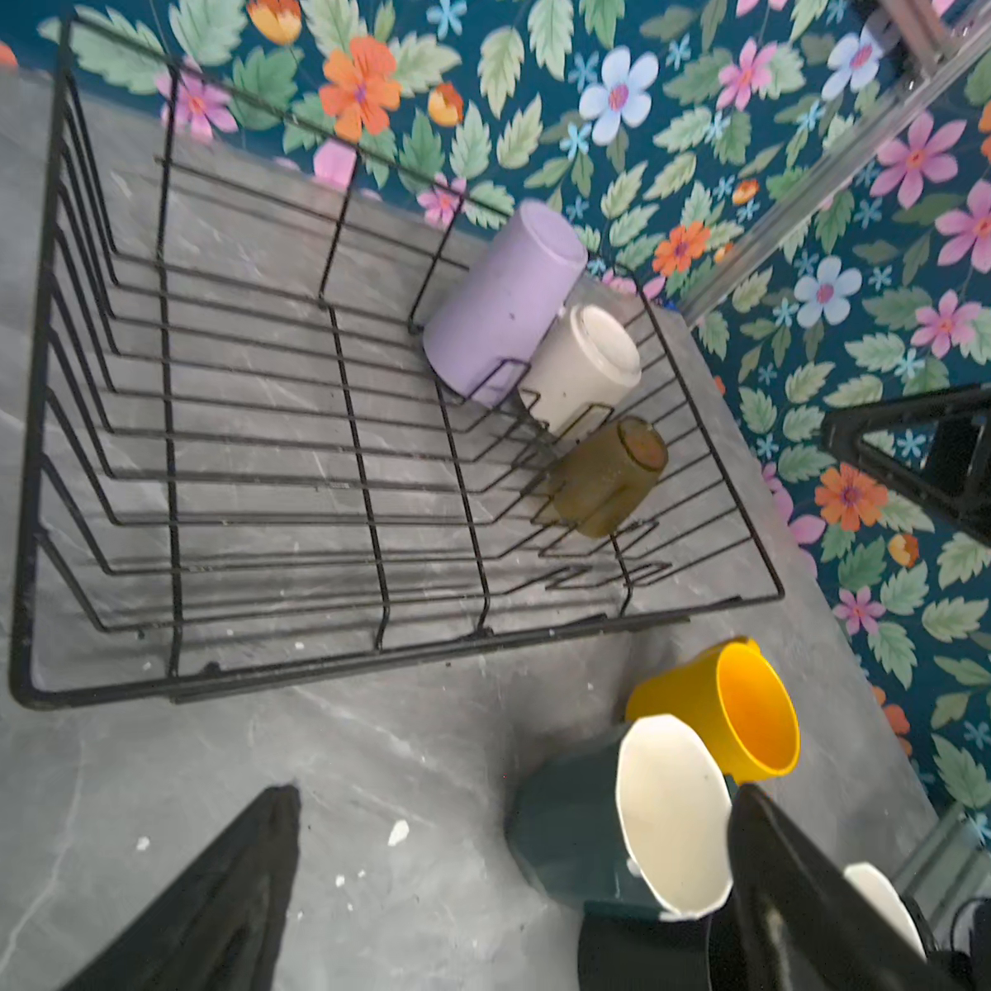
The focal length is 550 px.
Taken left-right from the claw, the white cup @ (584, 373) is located 2.4 in right.
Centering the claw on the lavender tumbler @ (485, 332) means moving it 0.7 in left and 0.3 in up.
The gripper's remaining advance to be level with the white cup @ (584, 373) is 15.3 in.
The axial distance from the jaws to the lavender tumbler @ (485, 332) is 14.3 in.
